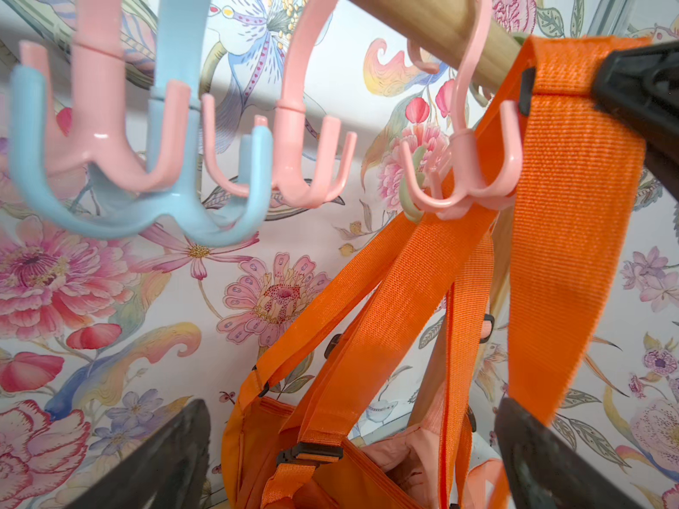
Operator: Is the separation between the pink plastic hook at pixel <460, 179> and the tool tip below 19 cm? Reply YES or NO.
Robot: YES
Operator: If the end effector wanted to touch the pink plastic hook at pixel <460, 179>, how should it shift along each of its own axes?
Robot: 5.1 cm to the right, 5.4 cm up, 7.8 cm forward
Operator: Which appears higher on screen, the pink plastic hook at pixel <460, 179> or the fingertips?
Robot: the pink plastic hook at pixel <460, 179>
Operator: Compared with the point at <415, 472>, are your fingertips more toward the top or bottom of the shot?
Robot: top
